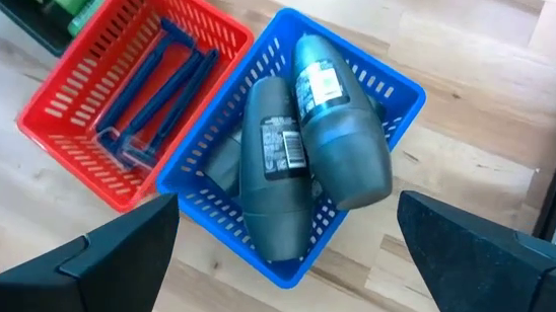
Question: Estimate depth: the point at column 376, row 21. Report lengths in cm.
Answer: Approximately 27.8 cm

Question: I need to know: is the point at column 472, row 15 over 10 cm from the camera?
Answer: Yes

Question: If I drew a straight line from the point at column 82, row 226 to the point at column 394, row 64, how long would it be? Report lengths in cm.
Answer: Approximately 29.6 cm

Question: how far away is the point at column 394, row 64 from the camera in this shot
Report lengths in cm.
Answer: Approximately 27.2 cm

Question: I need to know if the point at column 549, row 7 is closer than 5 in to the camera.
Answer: No

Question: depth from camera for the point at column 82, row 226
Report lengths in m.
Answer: Approximately 0.276 m

